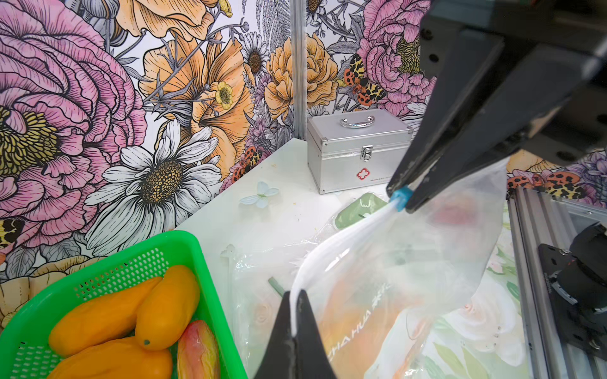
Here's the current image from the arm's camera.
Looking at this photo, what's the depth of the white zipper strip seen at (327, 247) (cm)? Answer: about 10.0 cm
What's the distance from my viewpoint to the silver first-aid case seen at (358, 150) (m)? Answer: about 0.564 m
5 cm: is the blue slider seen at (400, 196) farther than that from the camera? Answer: yes
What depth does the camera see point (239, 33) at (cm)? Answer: about 55.3 cm
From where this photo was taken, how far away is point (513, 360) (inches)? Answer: about 12.8 in
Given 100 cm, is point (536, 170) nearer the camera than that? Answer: yes
